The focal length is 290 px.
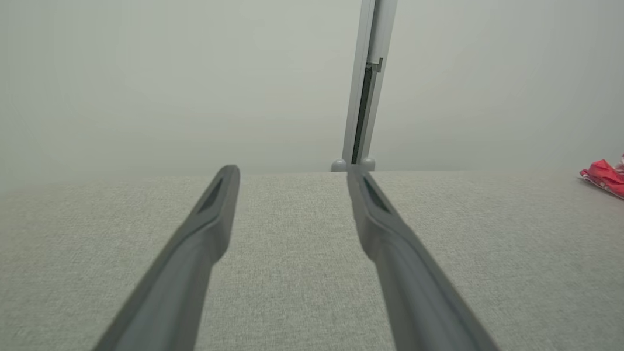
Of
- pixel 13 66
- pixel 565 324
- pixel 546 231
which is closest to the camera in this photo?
pixel 565 324

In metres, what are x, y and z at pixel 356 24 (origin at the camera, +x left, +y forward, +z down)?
(-0.097, 0.603, -0.332)

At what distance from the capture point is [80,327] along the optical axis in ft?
0.643

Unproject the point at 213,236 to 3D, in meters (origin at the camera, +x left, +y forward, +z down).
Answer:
(0.027, 0.078, 0.017)

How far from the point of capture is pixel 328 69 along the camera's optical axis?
0.640m

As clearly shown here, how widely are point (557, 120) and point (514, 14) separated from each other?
0.367m

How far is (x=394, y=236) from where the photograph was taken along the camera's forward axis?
2.91 inches

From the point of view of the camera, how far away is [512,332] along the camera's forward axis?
0.219 meters

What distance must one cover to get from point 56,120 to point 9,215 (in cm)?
40.0

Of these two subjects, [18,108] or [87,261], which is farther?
[18,108]

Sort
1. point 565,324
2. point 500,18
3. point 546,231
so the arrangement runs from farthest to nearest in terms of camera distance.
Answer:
1. point 500,18
2. point 546,231
3. point 565,324

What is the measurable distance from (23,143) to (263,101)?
1.845 ft

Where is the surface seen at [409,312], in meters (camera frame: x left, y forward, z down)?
(-0.020, 0.061, 0.028)

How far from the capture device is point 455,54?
0.679 metres

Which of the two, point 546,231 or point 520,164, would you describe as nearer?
point 546,231

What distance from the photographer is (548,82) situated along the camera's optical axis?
0.756 meters

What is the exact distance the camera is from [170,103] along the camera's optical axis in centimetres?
61.7

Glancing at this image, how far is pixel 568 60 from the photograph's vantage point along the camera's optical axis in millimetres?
732

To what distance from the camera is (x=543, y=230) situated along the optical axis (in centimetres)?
32.8

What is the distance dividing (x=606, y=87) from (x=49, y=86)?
1436 mm

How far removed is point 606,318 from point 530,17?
720mm

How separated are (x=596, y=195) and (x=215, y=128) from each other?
0.712 metres
